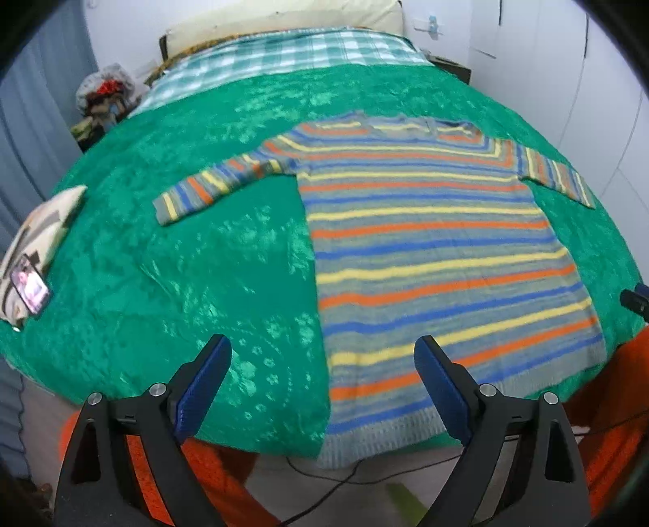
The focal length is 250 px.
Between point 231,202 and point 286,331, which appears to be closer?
point 286,331

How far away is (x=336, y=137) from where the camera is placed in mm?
393

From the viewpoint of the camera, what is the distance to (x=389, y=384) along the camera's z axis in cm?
17.8

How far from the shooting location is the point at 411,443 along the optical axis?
15.1 cm

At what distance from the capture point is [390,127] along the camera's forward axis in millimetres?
404

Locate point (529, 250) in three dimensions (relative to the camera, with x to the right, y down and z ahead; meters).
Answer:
(0.267, -0.024, 0.238)

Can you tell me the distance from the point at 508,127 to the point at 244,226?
66.3cm

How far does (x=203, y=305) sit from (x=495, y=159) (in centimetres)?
51.6

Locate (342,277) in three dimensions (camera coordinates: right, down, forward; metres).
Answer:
(0.020, 0.008, 0.235)

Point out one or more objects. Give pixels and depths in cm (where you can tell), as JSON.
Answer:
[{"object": "striped sweater", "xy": [430, 247], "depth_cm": 24.9}, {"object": "green bedspread", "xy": [195, 276], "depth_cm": 25.0}, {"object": "phone", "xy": [31, 288]}]

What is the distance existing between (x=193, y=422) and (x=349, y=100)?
25.87 inches

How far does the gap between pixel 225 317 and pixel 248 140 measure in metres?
0.36

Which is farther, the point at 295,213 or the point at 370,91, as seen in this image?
the point at 370,91

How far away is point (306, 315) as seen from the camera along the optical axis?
218mm

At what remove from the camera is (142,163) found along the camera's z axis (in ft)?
1.46

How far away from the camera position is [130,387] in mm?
172

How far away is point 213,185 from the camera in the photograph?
322mm

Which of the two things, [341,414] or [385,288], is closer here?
[341,414]
